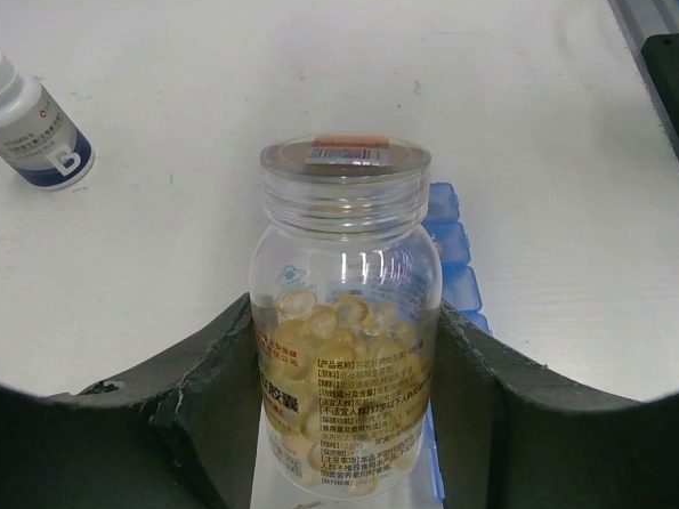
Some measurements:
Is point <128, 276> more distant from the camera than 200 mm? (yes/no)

yes

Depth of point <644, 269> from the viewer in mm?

253 mm

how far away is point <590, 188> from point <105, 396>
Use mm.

301 mm

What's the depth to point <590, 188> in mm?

284 mm

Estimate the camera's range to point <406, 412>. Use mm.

116 mm

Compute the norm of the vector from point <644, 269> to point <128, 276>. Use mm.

311 mm

